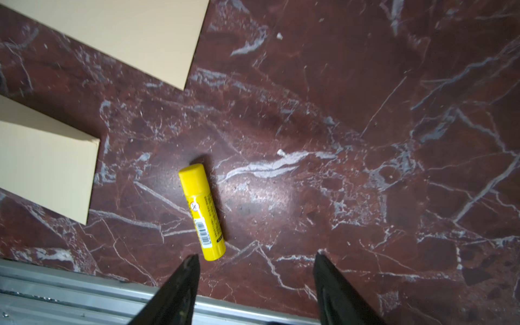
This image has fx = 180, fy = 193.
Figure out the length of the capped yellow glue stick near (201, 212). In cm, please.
Approx. 10.1 cm
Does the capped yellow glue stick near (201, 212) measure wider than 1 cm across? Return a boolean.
True
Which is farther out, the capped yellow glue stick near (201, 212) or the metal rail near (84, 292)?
The metal rail
